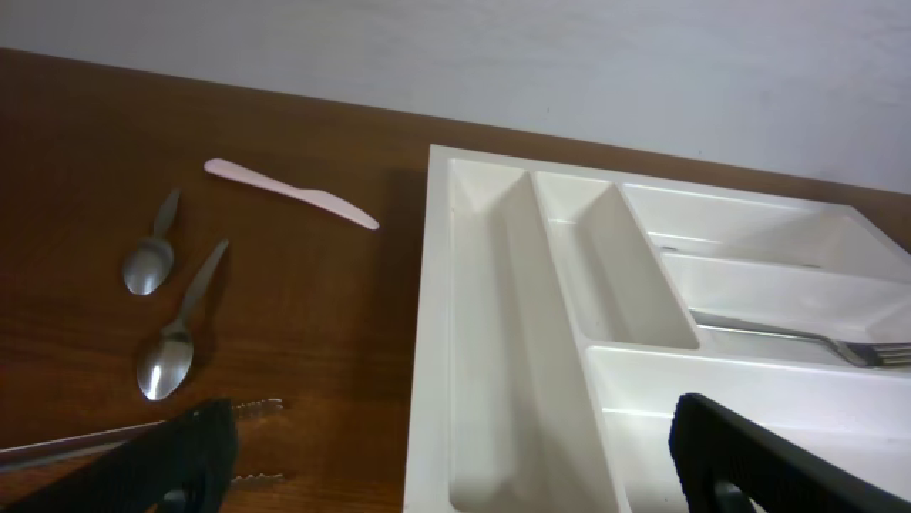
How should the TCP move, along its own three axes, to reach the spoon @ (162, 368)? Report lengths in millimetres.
left 161 millimeters, down 92 millimeters, forward 127 millimeters

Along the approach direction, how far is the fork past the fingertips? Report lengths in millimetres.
around 228 millimeters

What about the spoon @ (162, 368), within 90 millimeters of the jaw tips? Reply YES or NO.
NO

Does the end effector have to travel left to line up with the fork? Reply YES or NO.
NO

